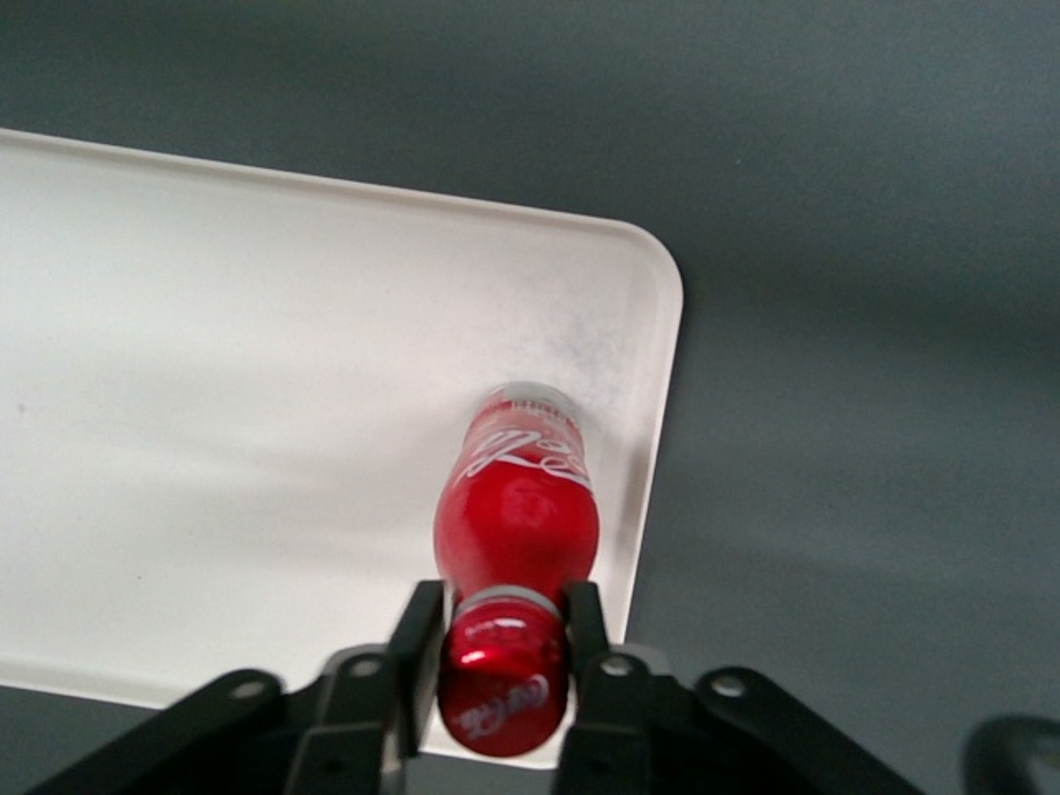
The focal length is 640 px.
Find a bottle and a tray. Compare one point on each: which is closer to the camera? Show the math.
Bottle: pixel (517, 522), depth ~ 16.3 cm
Tray: pixel (252, 356), depth ~ 30.5 cm
Comparison: 16.3 < 30.5
Answer: bottle
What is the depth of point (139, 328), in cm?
30.5
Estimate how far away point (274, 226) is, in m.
0.298
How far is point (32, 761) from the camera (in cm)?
33.2
